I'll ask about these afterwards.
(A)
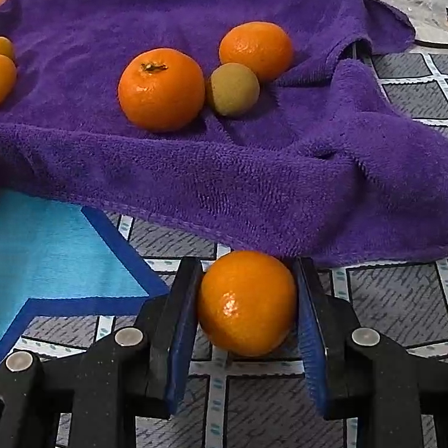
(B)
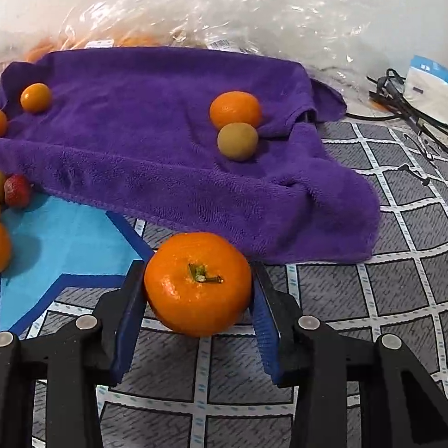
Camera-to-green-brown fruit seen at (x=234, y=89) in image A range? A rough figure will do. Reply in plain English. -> The green-brown fruit seen at (x=234, y=89) in image A sits about 169 millimetres away.
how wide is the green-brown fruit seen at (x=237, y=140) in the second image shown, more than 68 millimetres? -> no
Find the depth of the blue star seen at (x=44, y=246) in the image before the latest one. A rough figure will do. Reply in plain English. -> I'd estimate 141 millimetres.
